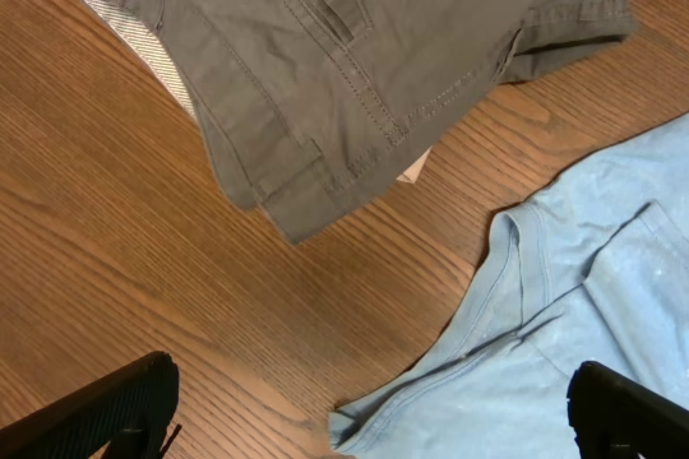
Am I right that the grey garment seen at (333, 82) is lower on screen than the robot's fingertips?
No.
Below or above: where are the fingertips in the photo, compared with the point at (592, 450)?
Above.
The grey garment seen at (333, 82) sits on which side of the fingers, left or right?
Left.
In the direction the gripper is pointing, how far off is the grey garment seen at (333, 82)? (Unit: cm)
18.2cm.
